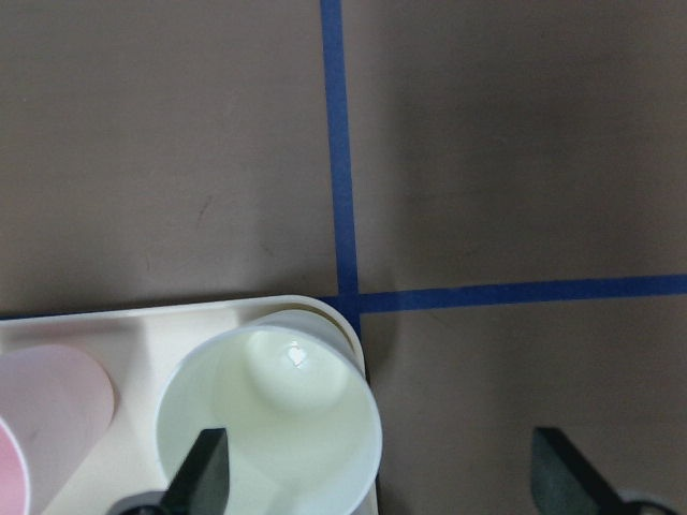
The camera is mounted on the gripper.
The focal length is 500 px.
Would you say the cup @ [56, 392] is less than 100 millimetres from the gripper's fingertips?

no

